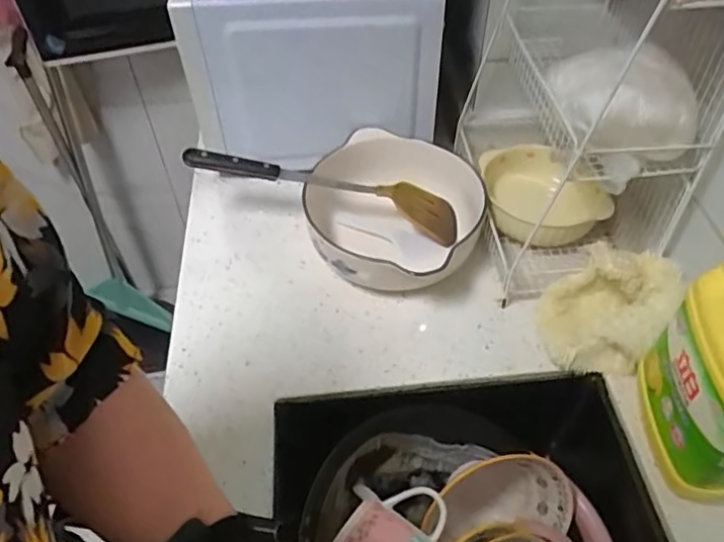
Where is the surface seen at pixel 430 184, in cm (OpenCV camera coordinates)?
(9.2, -11.5, 78.1)

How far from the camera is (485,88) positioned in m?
0.895

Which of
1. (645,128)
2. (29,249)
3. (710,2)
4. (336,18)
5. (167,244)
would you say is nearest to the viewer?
(29,249)

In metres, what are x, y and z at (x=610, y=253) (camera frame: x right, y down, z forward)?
(0.276, -0.020, 0.642)

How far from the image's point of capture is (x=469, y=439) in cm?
68.2

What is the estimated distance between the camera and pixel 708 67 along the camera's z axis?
0.540 meters

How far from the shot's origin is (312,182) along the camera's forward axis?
0.748 m

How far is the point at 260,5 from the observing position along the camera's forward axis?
70.9 centimetres

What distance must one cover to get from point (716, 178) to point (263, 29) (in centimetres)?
53.8

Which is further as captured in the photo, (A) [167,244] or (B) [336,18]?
(A) [167,244]

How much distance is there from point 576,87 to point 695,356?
274 mm

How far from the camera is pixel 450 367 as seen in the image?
65.4 centimetres

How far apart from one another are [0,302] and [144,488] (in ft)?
0.422

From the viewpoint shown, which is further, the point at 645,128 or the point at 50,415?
the point at 645,128

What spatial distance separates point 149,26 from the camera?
101.1 centimetres

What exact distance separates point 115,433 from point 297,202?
0.524 m

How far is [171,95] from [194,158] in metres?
0.637

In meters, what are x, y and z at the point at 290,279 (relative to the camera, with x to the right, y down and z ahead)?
(-0.091, 0.011, 0.747)

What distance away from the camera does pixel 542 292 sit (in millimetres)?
701

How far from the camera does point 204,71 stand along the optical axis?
0.753 metres

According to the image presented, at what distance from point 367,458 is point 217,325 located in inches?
9.30

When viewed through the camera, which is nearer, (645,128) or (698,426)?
(698,426)

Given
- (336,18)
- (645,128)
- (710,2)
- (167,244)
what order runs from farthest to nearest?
(167,244)
(336,18)
(645,128)
(710,2)
